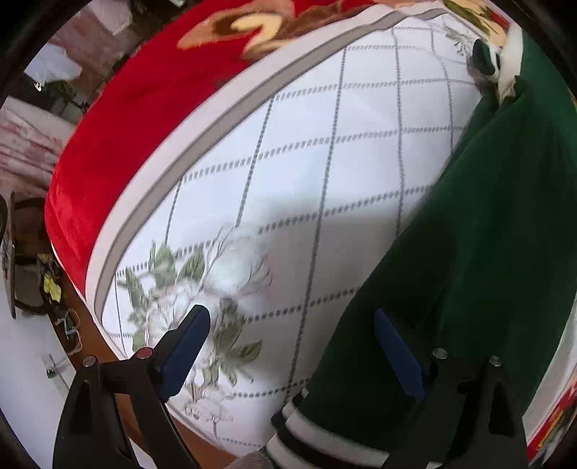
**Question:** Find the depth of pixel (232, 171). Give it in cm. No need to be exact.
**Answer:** 17 cm

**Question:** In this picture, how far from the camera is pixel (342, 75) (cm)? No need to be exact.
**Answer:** 17 cm

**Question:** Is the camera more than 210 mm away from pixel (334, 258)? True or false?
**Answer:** False

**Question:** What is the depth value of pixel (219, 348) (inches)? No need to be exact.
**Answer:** 6 in

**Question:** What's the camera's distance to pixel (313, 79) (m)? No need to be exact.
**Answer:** 0.17 m

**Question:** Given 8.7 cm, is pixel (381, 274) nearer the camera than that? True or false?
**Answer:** False

